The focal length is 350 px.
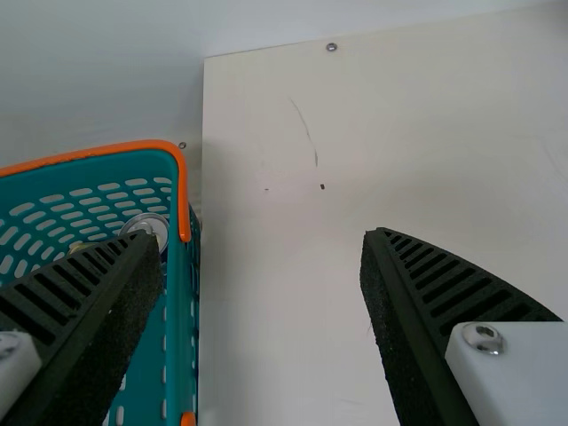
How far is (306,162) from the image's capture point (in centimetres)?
37.2

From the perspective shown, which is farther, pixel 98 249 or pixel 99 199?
pixel 99 199

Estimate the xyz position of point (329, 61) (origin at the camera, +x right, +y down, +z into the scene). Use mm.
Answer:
(58, -184, 435)

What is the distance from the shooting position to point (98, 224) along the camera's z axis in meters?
0.449

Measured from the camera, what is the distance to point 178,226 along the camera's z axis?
28.0 centimetres

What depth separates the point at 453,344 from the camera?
6.7cm

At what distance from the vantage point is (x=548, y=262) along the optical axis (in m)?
0.300

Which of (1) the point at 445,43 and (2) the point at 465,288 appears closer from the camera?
(2) the point at 465,288

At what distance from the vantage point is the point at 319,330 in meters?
0.295

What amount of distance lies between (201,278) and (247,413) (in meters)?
0.122

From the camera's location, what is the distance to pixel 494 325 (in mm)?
69

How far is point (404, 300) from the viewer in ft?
0.282

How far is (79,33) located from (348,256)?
0.410 m

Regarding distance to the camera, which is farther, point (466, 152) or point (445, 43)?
point (445, 43)

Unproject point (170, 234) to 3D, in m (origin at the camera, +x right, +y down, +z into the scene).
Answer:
(-0.091, 0.022, 0.279)

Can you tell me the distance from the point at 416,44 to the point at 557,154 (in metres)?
0.206

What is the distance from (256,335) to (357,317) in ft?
0.289
